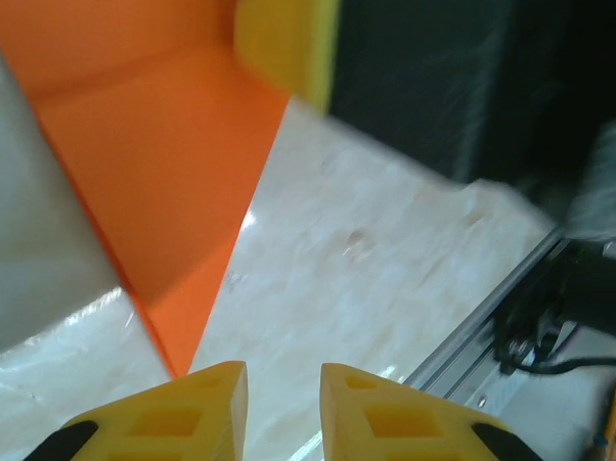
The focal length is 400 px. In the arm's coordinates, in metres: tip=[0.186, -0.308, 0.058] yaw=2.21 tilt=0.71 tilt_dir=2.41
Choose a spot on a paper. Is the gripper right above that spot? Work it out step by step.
Paper: pixel (167, 190)
Where the gripper would land: (186, 303)
Offset right in the image ≈ -0.003 m
Offset up in the image ≈ 0.037 m
Image right, in the arm's axes = (cos(yaw), sin(yaw)) = (cos(2.21), sin(2.21)) = (-0.597, 0.803)
Image up, in the arm's axes = (-sin(yaw), cos(yaw)) = (-0.803, -0.597)
Move = offset right · image right + offset up · image up = -0.003 · (-0.597, 0.803) + 0.037 · (-0.803, -0.597) = (-0.028, -0.024) m
Target = tip + move = (0.186, -0.308) + (-0.028, -0.024) = (0.158, -0.332) m
Distance to move = √((-0.028)² + (-0.024)²) = 0.037 m
Lined up (within 0.02 m)? 0.037 ≥ 0.02, so no
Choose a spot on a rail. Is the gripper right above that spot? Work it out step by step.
Rail: pixel (460, 351)
Where the gripper would land: (186, 303)
Offset right in the image ≈ 0.192 m
Offset up in the image ≈ -0.099 m
Image right, in the arm's axes = (cos(yaw), sin(yaw)) = (cos(2.21), sin(2.21)) = (-0.597, 0.803)
Image up, in the arm's axes = (-sin(yaw), cos(yaw)) = (-0.803, -0.597)
Move = offset right · image right + offset up · image up = 0.192 · (-0.597, 0.803) + (-0.099) · (-0.803, -0.597) = (-0.035, 0.213) m
Target = tip + move = (0.186, -0.308) + (-0.035, 0.213) = (0.151, -0.095) m
Distance to move = √((-0.035)² + 0.213²) = 0.216 m
Lined up (within 0.02 m)? 0.216 ≥ 0.02, so no
